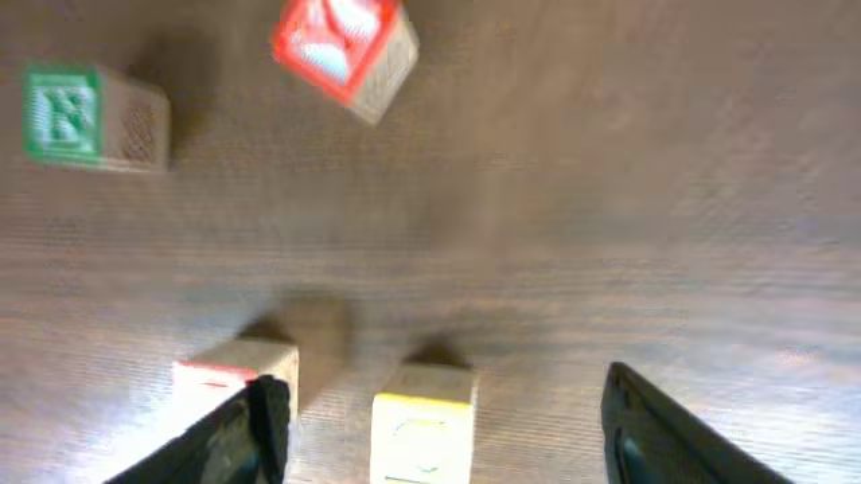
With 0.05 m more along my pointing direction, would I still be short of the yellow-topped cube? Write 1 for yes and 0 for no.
0
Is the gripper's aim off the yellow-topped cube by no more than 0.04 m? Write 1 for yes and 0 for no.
1
